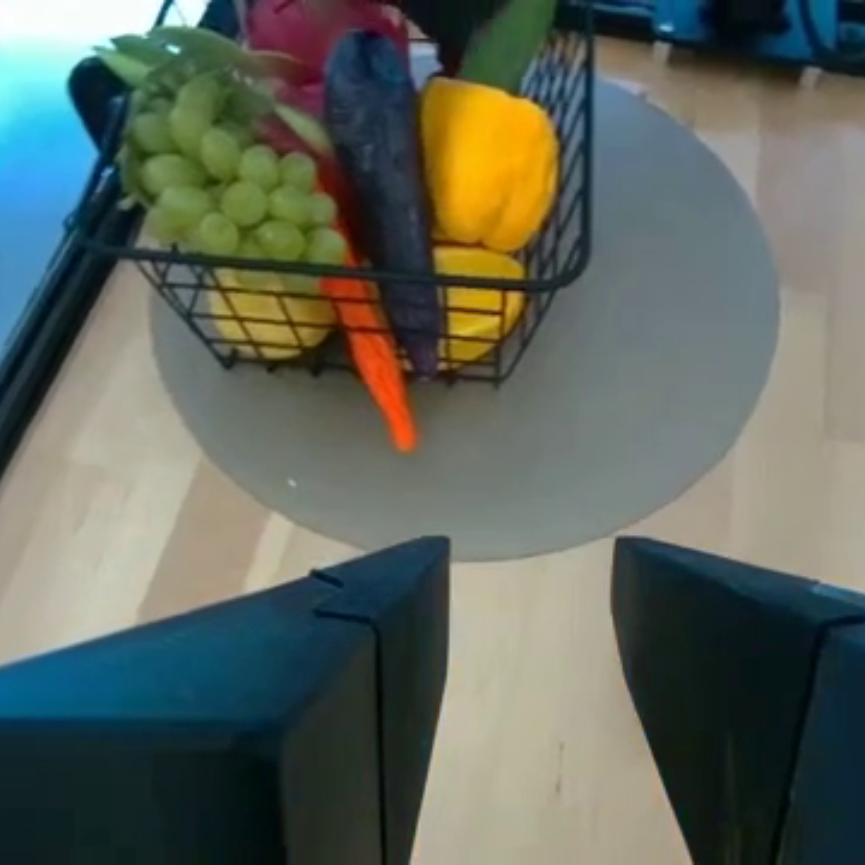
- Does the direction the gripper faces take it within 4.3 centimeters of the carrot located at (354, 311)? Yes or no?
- No
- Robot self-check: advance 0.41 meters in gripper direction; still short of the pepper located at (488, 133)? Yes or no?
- No
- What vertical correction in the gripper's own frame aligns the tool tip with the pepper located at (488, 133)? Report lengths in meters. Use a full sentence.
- In the end effector's frame, the vertical correction needed to align with the pepper located at (488, 133) is 0.067 meters up.
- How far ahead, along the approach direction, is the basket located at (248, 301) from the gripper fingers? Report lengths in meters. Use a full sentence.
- Along the gripper's pointing direction, the basket located at (248, 301) lies ahead of the fingertips by 0.280 meters.
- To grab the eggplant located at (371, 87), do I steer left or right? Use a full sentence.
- To grasp the eggplant located at (371, 87), the jaws have to slide left.
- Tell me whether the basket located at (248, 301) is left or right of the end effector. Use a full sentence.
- To grasp the basket located at (248, 301), the jaws have to slide left.
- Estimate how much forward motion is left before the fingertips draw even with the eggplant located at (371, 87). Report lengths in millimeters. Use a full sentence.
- The eggplant located at (371, 87) lies ahead of the gripper tips, along the gripper axis, by 304 millimeters.
